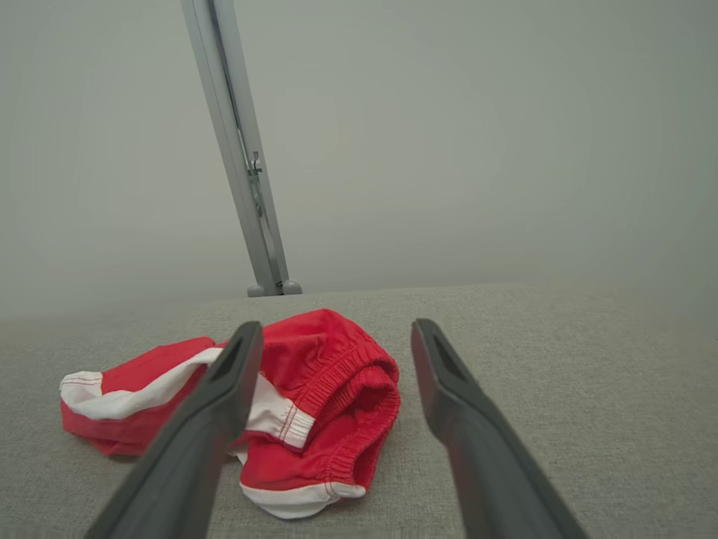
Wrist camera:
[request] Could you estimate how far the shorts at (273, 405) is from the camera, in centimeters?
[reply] 21.8
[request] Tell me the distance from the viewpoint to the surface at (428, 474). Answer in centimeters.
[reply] 22.9
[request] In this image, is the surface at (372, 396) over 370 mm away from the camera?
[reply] no
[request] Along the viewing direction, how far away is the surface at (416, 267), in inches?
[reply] 28.9
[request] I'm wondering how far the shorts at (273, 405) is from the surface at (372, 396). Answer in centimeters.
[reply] 6.7
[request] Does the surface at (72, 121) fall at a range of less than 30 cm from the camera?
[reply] no
